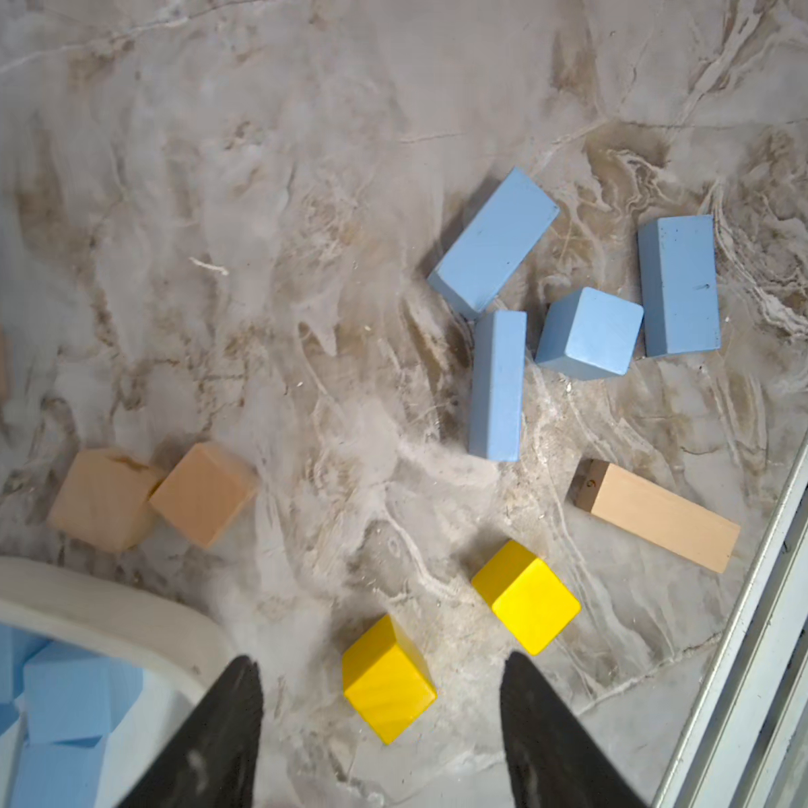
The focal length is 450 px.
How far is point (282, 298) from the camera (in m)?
0.21
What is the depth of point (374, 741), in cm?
21.8
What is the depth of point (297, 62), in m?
0.21
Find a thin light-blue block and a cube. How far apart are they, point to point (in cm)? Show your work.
Thin light-blue block: at (500, 237), depth ≈ 20.6 cm
Cube: at (388, 685), depth ≈ 18.8 cm
Gap in the image plane ≈ 18.8 cm
Depth gap = 20.6 − 18.8 = 1.8 cm
Distance = √(gap in the image plane² + depth gap²) = √(18.8² + 1.8²) = 18.9 cm
